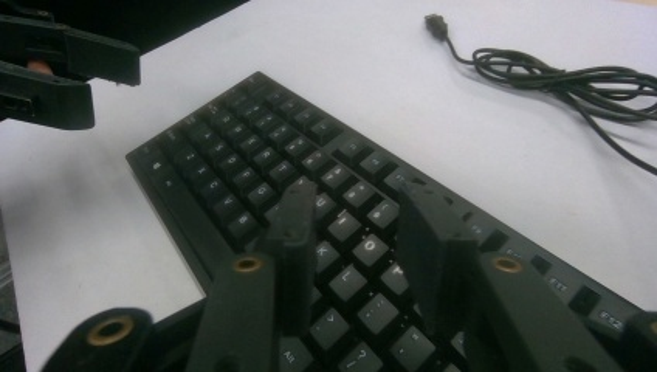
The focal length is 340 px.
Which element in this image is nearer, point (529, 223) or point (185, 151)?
point (529, 223)

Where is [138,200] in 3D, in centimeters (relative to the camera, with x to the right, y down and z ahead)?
(-13.6, 1.1, 24.2)

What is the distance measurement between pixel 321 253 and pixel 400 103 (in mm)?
148

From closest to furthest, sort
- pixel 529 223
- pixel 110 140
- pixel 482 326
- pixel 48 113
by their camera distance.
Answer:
pixel 482 326 → pixel 48 113 → pixel 529 223 → pixel 110 140

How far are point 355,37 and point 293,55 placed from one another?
0.210 ft

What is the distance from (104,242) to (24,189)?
0.381 feet

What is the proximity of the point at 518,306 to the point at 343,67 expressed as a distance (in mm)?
281

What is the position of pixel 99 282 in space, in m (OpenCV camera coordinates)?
(-0.139, 0.059, 0.203)

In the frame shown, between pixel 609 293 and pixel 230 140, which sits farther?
pixel 230 140

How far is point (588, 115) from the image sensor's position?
0.210 meters

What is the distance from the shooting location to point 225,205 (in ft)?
0.648

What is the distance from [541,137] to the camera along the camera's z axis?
0.701 ft

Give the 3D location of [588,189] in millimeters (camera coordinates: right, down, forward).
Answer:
(143, 2, 184)

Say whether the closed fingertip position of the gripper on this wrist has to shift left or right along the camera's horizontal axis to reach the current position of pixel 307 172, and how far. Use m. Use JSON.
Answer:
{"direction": "left", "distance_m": 0.021}

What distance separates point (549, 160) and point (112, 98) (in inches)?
15.24

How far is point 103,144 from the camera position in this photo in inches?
11.56

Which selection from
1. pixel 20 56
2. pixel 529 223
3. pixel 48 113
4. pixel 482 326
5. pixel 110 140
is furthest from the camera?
pixel 110 140

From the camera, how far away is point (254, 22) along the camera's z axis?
1.311ft

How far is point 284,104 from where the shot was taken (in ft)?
0.803

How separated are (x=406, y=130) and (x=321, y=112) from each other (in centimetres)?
6.2

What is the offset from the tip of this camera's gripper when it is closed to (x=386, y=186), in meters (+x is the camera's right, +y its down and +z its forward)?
(0.023, -0.006, 0.071)

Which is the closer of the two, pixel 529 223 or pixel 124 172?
pixel 529 223

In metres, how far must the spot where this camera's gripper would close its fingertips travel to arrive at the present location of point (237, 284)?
0.057

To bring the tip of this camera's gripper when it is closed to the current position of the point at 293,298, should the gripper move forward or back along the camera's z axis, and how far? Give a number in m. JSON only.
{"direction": "back", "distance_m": 0.040}

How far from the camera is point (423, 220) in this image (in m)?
0.078

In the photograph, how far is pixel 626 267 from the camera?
155 mm

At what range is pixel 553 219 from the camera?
0.581 ft
